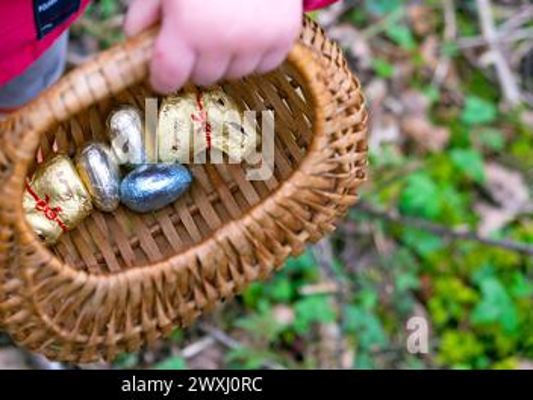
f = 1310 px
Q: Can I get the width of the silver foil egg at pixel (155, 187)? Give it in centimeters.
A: 2.5
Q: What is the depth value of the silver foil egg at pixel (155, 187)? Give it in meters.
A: 0.711
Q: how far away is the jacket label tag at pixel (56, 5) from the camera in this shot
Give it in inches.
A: 27.4
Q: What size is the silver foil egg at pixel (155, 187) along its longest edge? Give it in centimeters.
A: 4.0
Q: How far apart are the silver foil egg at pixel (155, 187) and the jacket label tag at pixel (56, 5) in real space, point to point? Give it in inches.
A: 4.4
